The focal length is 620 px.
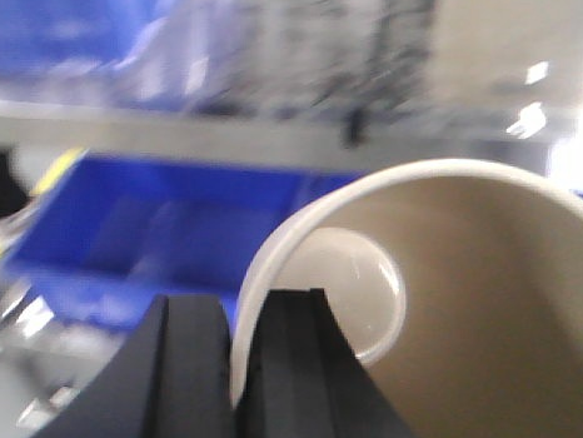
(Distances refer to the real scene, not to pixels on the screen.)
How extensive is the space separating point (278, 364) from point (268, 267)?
0.068ft

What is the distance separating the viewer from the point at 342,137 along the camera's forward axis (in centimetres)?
62.3

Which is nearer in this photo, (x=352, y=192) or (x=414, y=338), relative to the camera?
(x=352, y=192)

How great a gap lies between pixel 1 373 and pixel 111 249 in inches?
22.41

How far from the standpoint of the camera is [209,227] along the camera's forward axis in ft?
4.066

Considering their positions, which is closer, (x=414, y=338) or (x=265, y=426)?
(x=265, y=426)

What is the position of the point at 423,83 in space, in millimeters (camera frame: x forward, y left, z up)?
(668, -140, 145)

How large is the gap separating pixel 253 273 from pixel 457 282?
0.241 feet

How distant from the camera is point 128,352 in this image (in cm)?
9.8

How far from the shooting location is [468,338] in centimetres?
17.2

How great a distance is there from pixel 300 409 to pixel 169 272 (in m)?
1.114

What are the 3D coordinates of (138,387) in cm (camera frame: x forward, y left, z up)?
(8.7, 2.2, -2.4)

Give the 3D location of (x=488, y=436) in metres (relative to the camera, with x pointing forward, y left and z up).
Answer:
(0.153, -0.046, -0.050)

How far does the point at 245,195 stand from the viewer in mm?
1234

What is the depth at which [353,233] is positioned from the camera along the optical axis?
19.8cm

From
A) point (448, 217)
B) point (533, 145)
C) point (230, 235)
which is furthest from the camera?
point (230, 235)

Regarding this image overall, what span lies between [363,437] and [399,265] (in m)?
0.118

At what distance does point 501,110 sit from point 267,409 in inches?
22.64

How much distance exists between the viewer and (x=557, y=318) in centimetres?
14.3

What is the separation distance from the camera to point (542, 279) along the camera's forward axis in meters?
0.143

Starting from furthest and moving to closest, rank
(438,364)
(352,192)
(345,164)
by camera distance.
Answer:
(345,164)
(438,364)
(352,192)

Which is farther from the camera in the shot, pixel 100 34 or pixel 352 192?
pixel 100 34

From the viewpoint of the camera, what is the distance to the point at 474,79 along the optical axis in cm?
66.4
